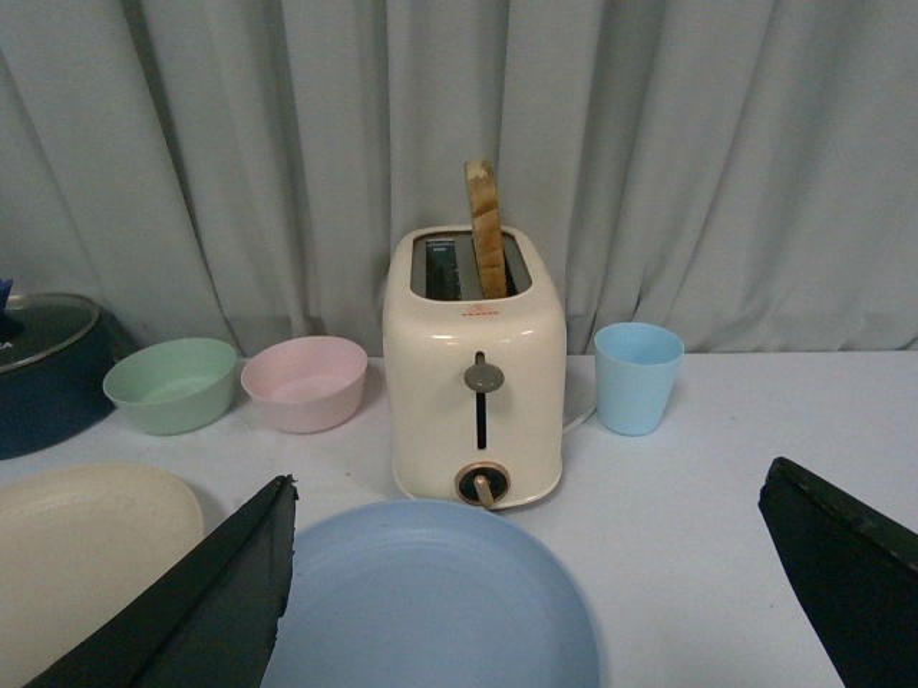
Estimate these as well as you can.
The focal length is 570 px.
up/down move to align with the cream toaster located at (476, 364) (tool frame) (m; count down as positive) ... 0.116
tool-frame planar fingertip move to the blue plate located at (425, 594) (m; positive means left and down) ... [0.031, 0.252]
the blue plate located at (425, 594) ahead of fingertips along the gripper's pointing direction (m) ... 0.165
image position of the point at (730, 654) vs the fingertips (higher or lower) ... lower
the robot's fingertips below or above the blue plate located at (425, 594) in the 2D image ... above
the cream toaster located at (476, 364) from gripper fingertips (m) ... 0.256
